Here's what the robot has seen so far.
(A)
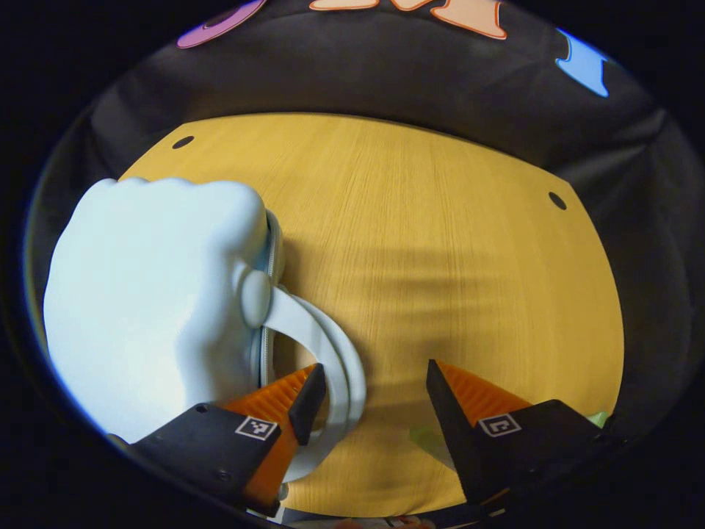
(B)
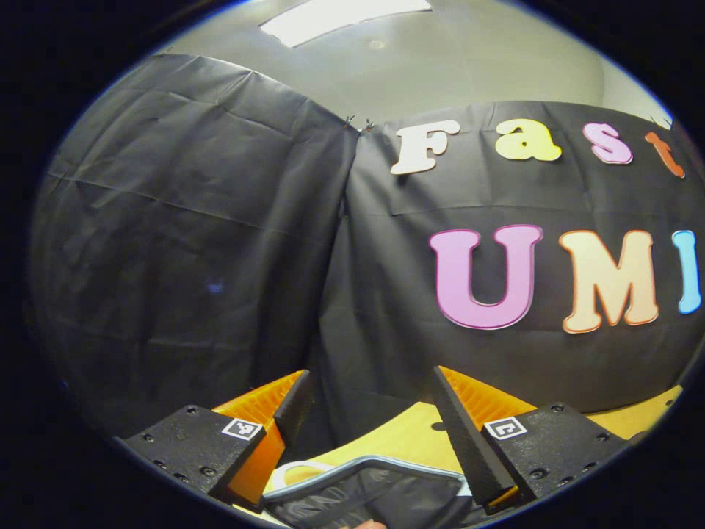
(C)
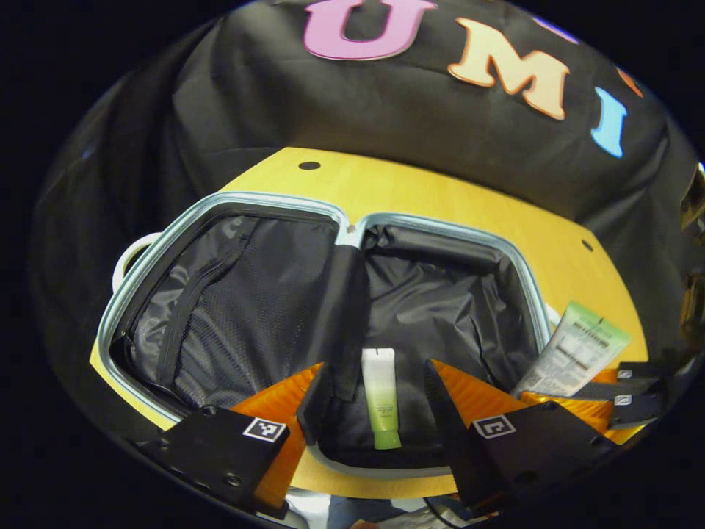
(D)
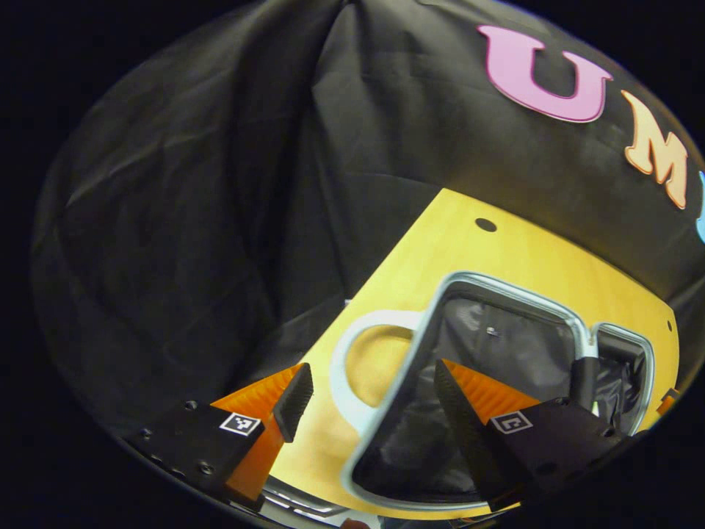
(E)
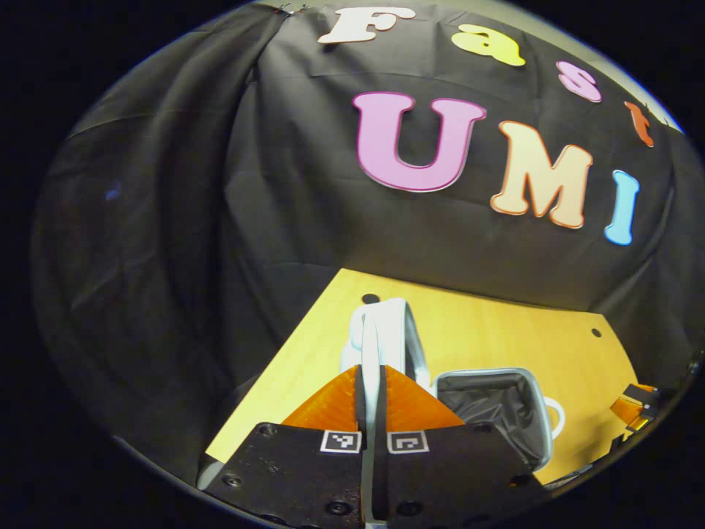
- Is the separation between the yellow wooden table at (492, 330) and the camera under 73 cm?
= yes
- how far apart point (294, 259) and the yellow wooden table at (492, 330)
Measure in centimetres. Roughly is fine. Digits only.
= 69
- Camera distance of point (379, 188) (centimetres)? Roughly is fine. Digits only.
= 60
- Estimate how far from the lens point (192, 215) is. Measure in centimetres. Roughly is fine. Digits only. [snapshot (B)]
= 49
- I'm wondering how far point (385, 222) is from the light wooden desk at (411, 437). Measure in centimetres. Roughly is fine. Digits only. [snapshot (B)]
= 76
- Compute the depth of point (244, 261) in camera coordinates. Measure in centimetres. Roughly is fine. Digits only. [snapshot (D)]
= 57
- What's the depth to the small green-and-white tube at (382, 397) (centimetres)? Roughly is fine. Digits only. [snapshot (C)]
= 17
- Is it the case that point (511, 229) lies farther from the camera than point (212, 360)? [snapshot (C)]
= yes
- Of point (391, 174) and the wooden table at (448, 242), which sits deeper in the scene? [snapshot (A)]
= point (391, 174)
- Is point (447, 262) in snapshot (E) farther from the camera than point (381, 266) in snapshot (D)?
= yes
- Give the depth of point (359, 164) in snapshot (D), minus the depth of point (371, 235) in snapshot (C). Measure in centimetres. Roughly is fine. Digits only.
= 34
